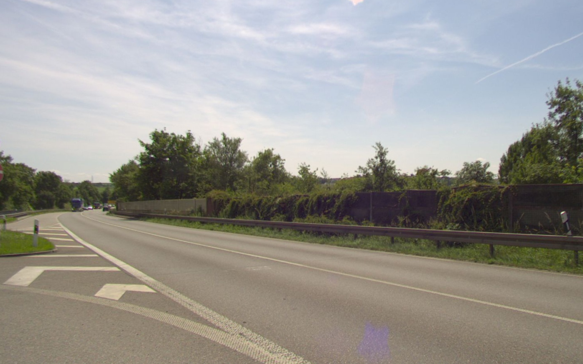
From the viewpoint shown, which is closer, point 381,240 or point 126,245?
point 381,240

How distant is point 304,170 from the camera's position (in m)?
38.3

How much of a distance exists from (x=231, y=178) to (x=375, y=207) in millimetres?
32875

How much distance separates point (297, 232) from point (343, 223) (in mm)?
3746

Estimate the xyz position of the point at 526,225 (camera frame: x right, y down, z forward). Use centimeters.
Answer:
(665, 119, 1124)

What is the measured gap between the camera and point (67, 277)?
9.09 metres

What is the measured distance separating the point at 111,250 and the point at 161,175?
39033 millimetres

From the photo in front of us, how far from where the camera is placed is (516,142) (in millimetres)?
39282

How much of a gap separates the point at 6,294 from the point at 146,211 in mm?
44603

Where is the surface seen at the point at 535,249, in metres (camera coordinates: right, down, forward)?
(6.30, 1.70, 10.23)

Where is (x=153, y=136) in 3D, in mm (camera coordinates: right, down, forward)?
(-17213, -5447, 54245)

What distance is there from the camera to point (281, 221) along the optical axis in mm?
21670

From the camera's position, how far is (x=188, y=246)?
16.4 m

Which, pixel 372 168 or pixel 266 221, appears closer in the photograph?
pixel 266 221

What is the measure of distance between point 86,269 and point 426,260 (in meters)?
8.66

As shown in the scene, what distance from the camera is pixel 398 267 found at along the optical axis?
32.6ft

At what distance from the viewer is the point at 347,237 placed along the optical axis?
16465mm

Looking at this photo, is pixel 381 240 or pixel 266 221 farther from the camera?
pixel 266 221

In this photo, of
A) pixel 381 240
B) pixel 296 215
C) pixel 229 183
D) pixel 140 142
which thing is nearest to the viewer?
pixel 381 240

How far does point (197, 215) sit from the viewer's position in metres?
35.0

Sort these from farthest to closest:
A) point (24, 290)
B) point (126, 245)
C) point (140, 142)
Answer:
point (140, 142) > point (126, 245) > point (24, 290)

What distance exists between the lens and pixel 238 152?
52652 millimetres

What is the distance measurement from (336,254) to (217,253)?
3.93 meters
